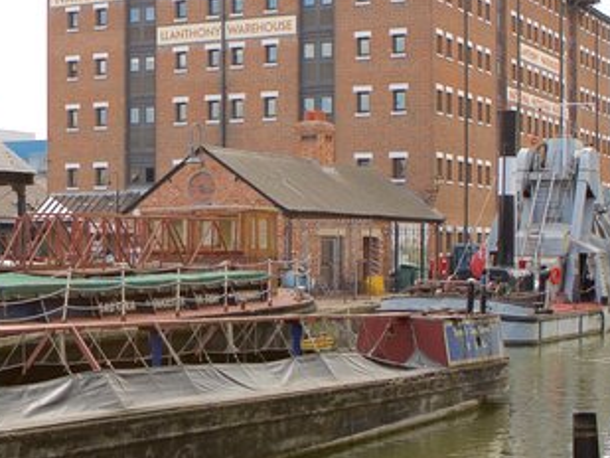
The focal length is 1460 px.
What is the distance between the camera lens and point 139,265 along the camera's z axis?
3569cm

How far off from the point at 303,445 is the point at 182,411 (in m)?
4.47

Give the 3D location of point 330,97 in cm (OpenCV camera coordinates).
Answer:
(124, -684, 7808)

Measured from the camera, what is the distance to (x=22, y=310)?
27626 millimetres

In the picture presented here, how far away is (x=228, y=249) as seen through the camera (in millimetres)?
40934

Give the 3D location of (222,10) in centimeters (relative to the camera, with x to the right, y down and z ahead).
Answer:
(-459, -1180, 8043)

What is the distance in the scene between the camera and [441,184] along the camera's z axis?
7680 cm

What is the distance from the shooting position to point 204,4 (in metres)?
80.9

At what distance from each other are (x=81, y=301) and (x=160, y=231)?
47.4 feet

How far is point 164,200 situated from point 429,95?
18852 mm

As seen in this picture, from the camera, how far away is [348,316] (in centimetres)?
3174

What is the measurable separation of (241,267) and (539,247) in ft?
87.9

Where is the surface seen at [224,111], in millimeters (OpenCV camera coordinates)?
(-4454, -6350, 80002)

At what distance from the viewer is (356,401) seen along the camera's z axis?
92.1 ft

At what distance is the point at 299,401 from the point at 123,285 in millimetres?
4952

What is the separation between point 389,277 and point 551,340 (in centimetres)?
1560

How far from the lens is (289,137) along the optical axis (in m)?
78.3

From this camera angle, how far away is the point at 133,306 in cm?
3068
